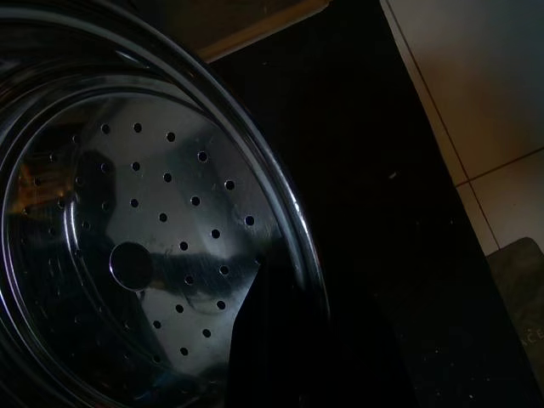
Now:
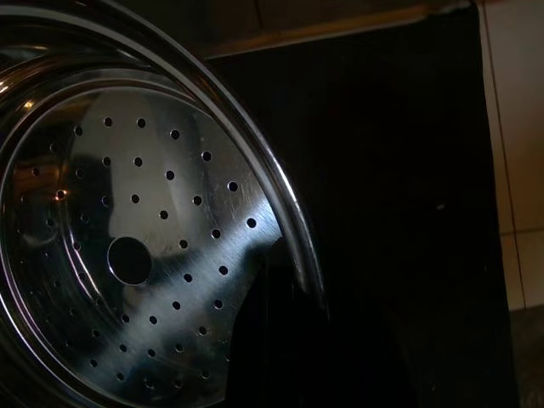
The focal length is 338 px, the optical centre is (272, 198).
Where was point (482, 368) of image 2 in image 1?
[477, 318]
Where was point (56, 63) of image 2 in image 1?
moved
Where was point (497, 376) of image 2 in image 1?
[493, 322]
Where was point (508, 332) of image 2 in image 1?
[491, 276]
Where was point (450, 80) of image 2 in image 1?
[368, 56]
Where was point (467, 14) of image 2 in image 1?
out of view
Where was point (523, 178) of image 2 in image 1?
[460, 128]
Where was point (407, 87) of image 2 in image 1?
[330, 73]
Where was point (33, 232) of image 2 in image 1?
moved
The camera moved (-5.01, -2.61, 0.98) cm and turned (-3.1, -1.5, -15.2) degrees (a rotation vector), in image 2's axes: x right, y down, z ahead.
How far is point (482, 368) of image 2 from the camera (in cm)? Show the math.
In image 1: (477, 318)
Lens distortion: small
Corrected for the turn = (477, 318) rotated by (3.1, 1.5, 15.2) degrees = (448, 350)
Shift in x = 448 - 482 = -34 px
Pixels from centre = 448 - 272 = 176 px
Depth = (focal length × move right - pixels from centre × move ahead) / shift = (338 × (-5.01) - 176 × 0.98) / (-34) = (-1693.38 - 172.48) / (-34) = -1865.86 / (-34) = 54.9 cm
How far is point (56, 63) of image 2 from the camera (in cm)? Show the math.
In image 1: it moved, so can't triangulate
Depth ≈ 15.3 cm
